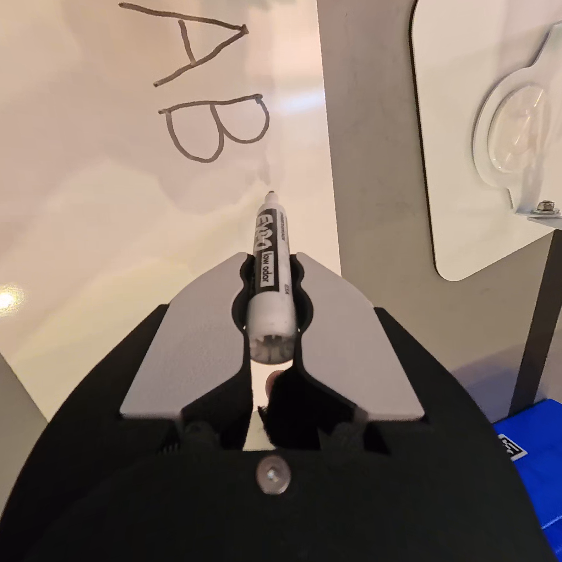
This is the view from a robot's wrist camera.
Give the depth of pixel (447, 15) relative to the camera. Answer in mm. Its depth is about 188 mm.
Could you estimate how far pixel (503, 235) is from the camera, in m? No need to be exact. 0.28 m, roughly.
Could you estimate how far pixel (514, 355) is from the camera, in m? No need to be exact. Pixel (514, 355) sits about 0.36 m away.
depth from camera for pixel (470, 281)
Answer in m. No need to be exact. Maybe 0.29 m.
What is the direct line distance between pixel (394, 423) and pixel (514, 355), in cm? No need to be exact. The distance is about 40 cm.
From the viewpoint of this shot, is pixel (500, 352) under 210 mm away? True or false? false
